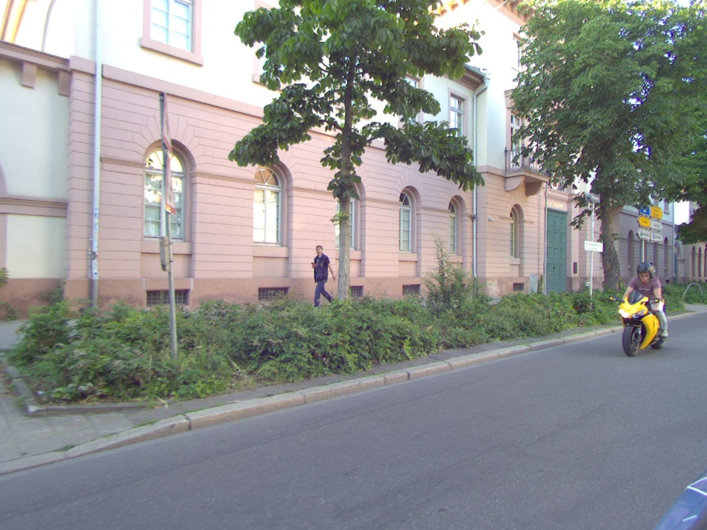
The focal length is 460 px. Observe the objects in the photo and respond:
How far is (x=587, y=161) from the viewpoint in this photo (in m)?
14.6

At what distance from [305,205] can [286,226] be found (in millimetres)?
861

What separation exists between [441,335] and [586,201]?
376 inches

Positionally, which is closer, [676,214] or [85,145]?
[85,145]

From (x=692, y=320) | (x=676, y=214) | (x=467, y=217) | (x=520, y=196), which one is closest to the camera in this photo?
(x=692, y=320)

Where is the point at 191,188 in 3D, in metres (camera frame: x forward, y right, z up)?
(11.80, -4.22, 1.93)

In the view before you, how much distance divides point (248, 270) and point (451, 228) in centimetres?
1044

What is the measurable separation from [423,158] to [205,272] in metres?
6.79

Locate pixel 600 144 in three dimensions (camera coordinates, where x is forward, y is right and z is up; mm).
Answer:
(16382, 8552, 4040)

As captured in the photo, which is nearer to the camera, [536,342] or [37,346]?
[37,346]

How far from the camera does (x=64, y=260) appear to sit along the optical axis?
9.96m

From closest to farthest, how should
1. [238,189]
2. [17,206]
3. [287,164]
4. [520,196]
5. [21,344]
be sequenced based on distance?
[21,344]
[17,206]
[238,189]
[287,164]
[520,196]

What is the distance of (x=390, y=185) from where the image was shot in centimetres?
1666

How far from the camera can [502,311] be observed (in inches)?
430

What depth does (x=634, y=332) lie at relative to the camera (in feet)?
27.9

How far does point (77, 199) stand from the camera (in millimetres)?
9769

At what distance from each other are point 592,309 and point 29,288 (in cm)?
1422

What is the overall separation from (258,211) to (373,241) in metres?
4.42

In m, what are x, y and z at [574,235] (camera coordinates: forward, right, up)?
(27.19, 12.71, 1.65)

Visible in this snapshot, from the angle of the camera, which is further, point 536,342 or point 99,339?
point 536,342

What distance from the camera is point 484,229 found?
20.1 m

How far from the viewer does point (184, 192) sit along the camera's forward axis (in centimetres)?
1185

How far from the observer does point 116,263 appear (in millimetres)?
10322
